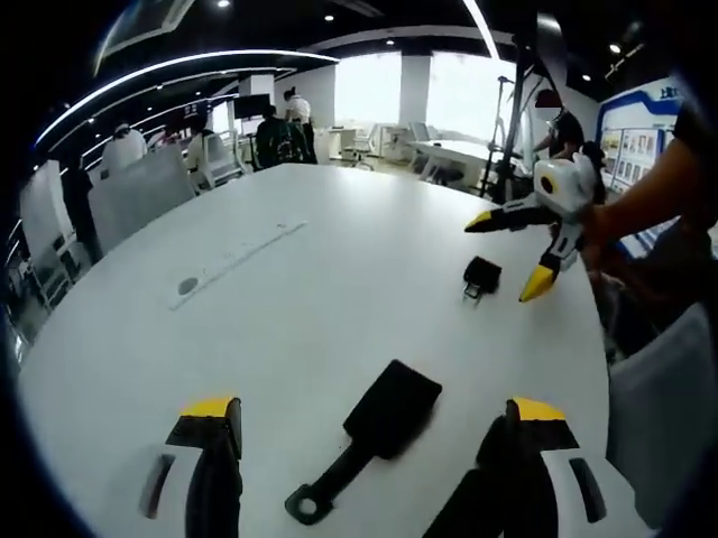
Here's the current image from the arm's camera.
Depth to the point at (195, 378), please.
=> 20 cm
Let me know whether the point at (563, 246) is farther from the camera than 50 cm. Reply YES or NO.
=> NO
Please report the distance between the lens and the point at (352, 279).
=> 33 cm
